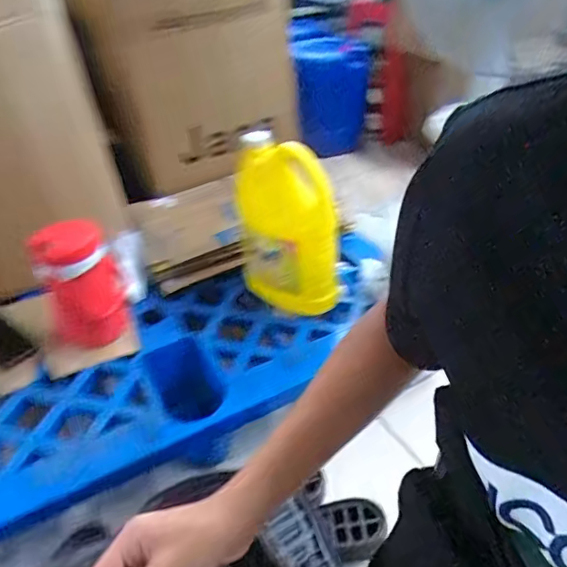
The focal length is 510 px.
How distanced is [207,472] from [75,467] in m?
0.217

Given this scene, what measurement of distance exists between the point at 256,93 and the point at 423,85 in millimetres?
714

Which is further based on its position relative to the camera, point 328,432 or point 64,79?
point 64,79

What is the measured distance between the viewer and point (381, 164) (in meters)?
1.790

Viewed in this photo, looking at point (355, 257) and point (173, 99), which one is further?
point (173, 99)

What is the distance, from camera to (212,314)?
3.194 ft

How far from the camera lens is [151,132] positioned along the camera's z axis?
125.6 cm

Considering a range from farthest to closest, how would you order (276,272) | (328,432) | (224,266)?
(224,266) → (276,272) → (328,432)

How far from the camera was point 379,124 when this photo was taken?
5.645 feet

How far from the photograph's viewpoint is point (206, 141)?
1.125 meters

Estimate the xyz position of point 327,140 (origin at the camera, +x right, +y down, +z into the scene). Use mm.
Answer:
(140, -453, 1627)

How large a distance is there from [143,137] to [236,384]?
0.731 meters

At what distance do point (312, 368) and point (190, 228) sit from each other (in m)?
0.436

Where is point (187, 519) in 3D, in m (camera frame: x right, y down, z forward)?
(-0.077, 0.188, 0.408)

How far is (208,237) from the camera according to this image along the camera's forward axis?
3.409 ft

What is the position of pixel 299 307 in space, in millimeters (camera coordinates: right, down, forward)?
(28, 43, 930)

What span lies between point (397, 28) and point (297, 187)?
3.334ft

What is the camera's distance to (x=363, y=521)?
29.37 inches

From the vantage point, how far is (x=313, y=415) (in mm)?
455

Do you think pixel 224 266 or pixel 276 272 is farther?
pixel 224 266

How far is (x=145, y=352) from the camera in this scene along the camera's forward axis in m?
0.890

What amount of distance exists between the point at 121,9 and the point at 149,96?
0.902ft

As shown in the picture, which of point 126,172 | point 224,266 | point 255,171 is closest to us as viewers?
point 255,171
